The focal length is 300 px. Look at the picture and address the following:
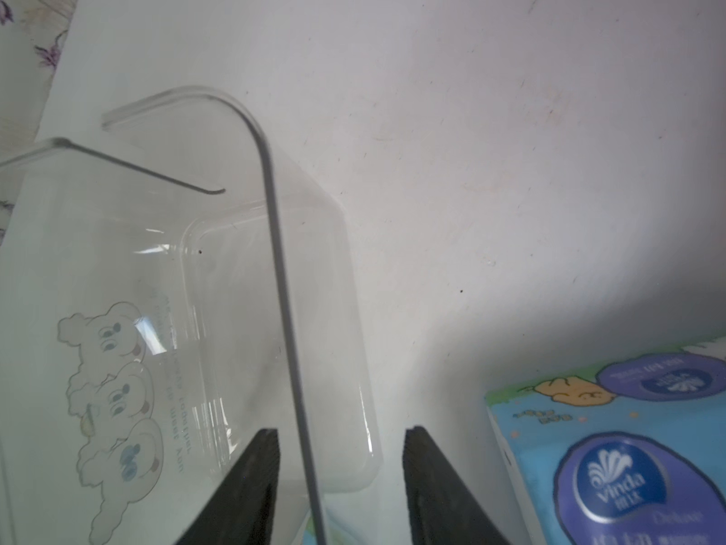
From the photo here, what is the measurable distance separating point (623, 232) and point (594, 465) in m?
0.11

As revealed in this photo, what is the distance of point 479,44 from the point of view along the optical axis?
0.17 m

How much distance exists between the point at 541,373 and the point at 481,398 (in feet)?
0.11

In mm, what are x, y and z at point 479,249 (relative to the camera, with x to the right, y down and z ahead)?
(63, -12, 171)

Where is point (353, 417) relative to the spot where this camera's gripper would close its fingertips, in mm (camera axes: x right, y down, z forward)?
(0, 33, 91)

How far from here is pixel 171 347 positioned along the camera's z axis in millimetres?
205

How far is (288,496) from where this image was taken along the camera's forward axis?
19.5 centimetres

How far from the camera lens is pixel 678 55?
6.10 inches

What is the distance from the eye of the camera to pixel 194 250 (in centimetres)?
20.0

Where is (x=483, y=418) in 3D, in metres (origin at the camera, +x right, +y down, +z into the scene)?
(0.066, 0.076, 0.175)

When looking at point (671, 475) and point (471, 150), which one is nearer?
point (671, 475)

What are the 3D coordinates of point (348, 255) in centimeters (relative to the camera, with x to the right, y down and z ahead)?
(-0.9, -0.9, 18.3)

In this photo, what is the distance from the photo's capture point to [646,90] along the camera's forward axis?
0.516 ft

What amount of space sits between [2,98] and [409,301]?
0.34 meters

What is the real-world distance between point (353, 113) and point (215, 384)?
0.19 meters

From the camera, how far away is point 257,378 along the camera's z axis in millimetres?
196

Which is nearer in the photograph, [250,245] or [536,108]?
[536,108]

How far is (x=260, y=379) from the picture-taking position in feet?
0.64

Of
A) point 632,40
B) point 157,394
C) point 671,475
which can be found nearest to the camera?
point 671,475

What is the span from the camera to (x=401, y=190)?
0.18 metres

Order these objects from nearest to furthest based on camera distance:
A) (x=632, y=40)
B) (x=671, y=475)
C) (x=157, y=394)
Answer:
(x=671, y=475), (x=632, y=40), (x=157, y=394)

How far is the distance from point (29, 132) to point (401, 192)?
31.4cm

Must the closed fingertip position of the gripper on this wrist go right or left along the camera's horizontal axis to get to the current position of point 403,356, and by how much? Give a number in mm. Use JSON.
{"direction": "right", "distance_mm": 29}

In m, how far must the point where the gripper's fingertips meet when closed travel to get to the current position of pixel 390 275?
0.10

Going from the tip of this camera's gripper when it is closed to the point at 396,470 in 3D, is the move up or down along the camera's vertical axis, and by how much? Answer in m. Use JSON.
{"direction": "down", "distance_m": 0.060}

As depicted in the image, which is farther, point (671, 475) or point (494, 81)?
point (494, 81)

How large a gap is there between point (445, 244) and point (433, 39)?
0.351 feet
